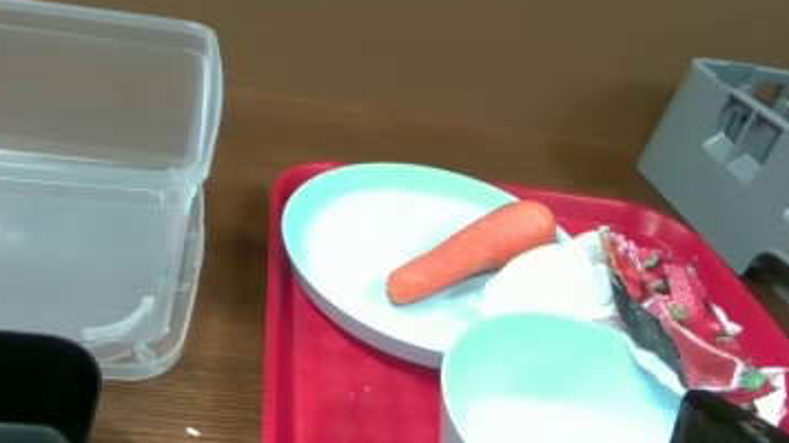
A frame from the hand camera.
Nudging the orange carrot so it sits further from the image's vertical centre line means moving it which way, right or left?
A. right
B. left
A

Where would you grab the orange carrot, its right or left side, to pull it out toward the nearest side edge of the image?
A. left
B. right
B

